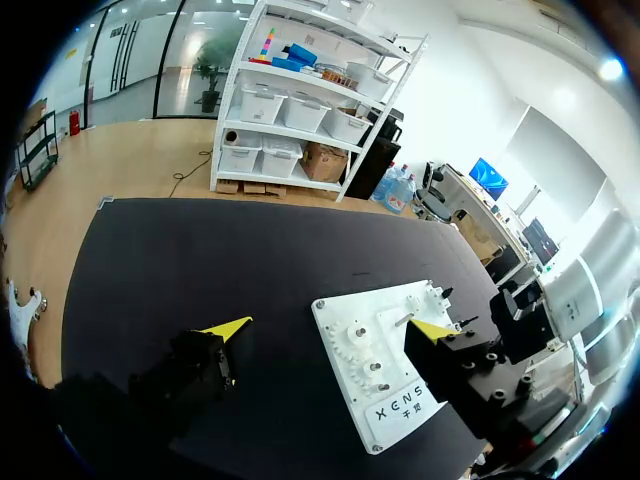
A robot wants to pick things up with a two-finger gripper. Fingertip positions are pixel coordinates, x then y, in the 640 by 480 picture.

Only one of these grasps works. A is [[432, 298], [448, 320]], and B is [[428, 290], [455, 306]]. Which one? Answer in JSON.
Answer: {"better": "B", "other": "slips"}

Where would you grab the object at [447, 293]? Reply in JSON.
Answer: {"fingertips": [[441, 285], [443, 312]]}

